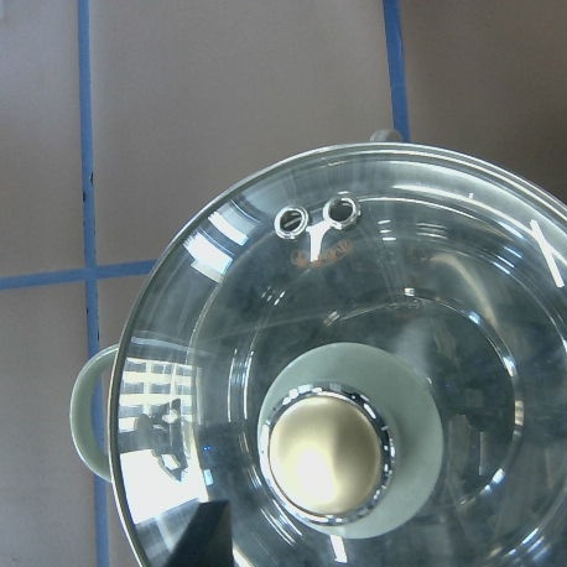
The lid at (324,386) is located 1.7 inches from the end effector's fingertips.
